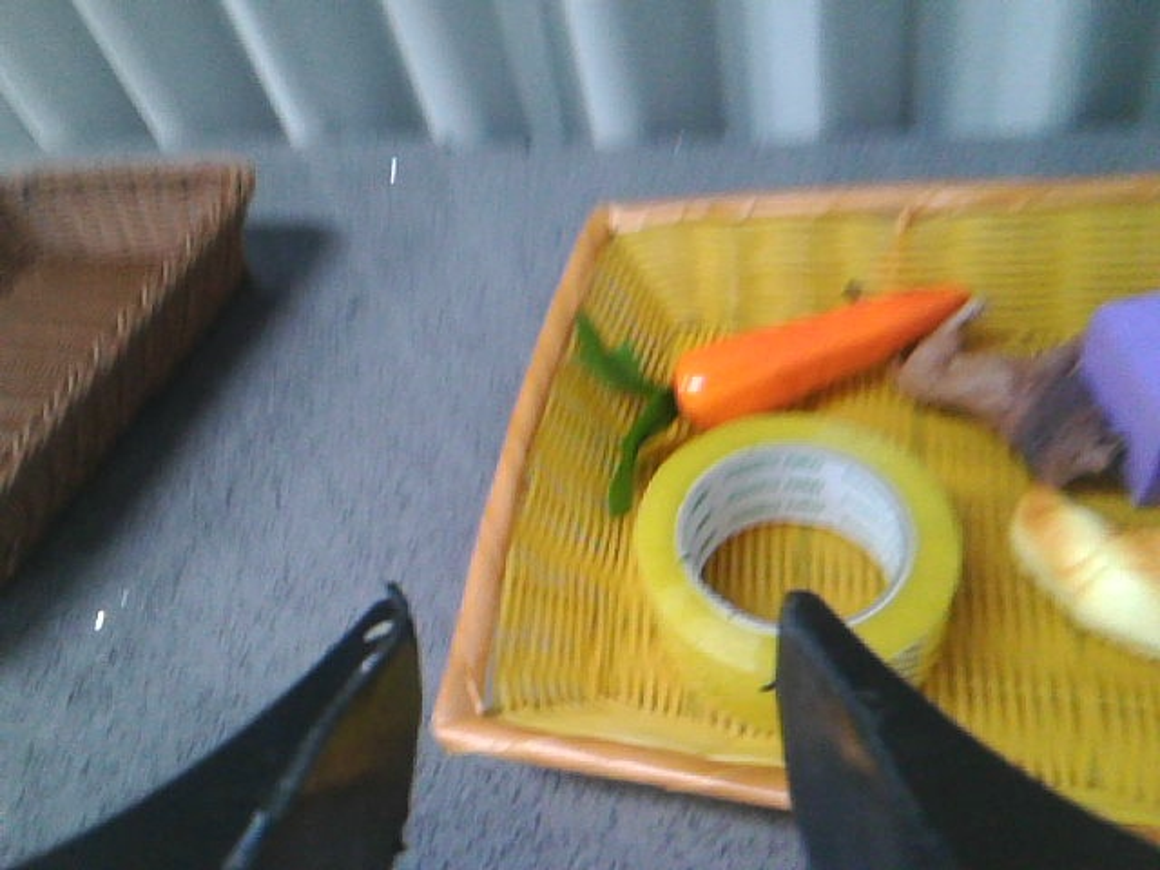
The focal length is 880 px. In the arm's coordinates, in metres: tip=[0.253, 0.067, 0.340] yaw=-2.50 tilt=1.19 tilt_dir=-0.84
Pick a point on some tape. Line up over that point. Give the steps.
Tape: pixel (798, 533)
Going straight down, the gripper lands: below the picture
Gap right in the picture ≈ 0.046 m
Gap up in the picture ≈ 0.174 m
Picture right, in the arm's axes = (cos(yaw), sin(yaw)) = (cos(-2.50), sin(-2.50)) = (-0.801, -0.598)
Picture up, in the arm's axes = (-sin(yaw), cos(yaw)) = (0.598, -0.801)
Move = gap right × picture right + gap up × picture up = 0.046 × (-0.801, -0.598) + 0.174 × (0.598, -0.801) = (0.067, -0.167) m
Target = tip + move = (0.253, 0.067) + (0.067, -0.167) = (0.320, -0.100) m
Length of the move = √(0.067² + (-0.167)²) = 0.180 m
Lined up to begin with (within 0.02 m)? 0.180 ≥ 0.02, so no
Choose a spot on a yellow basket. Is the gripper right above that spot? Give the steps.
Yellow basket: pixel (546, 417)
Going straight down, the gripper lands: below the picture
Gap right in the picture ≈ -0.048 m
Gap up in the picture ≈ 0.210 m
Picture right, in the arm's axes = (cos(yaw), sin(yaw)) = (cos(-2.50), sin(-2.50)) = (-0.801, -0.598)
Picture up, in the arm's axes = (-sin(yaw), cos(yaw)) = (0.598, -0.801)
Move = gap right × picture right + gap up × picture up = -0.048 × (-0.801, -0.598) + 0.210 × (0.598, -0.801) = (0.164, -0.140) m
Target = tip + move = (0.253, 0.067) + (0.164, -0.140) = (0.417, -0.073) m
Length of the move = √(0.164² + (-0.140)²) = 0.216 m
Lined up (within 0.02 m)? 0.216 ≥ 0.02, so no
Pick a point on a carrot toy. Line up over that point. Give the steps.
Carrot toy: pixel (816, 354)
Going straight down, the gripper lands: below the picture
Gap right in the picture ≈ 0.070 m
Gap up in the picture ≈ 0.239 m
Picture right, in the arm's axes = (cos(yaw), sin(yaw)) = (cos(-2.50), sin(-2.50)) = (-0.801, -0.598)
Picture up, in the arm's axes = (-sin(yaw), cos(yaw)) = (0.598, -0.801)
Move = gap right × picture right + gap up × picture up = 0.070 × (-0.801, -0.598) + 0.239 × (0.598, -0.801) = (0.087, -0.233) m
Target = tip + move = (0.253, 0.067) + (0.087, -0.233) = (0.340, -0.166) m
Length of the move = √(0.087² + (-0.233)²) = 0.249 m
Lined up to begin with (within 0.02 m)? 0.249 ≥ 0.02, so no
